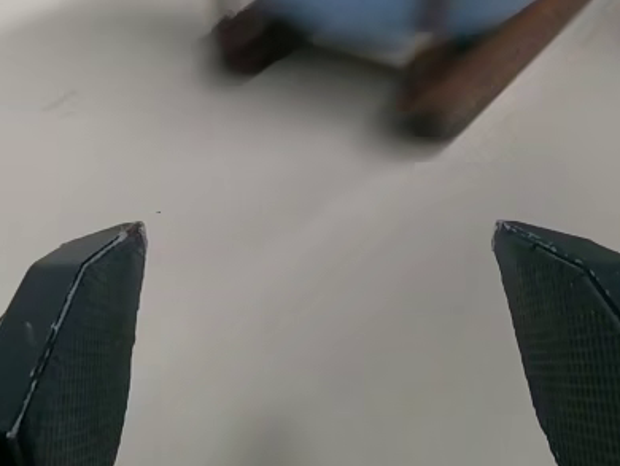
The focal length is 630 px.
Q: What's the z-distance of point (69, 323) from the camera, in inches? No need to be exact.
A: 3 inches
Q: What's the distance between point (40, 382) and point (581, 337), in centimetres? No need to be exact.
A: 6 centimetres
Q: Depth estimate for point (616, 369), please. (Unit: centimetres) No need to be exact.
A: 7 centimetres
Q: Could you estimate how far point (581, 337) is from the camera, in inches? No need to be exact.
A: 3 inches
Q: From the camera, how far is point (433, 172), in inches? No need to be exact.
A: 9 inches
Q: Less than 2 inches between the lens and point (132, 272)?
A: no
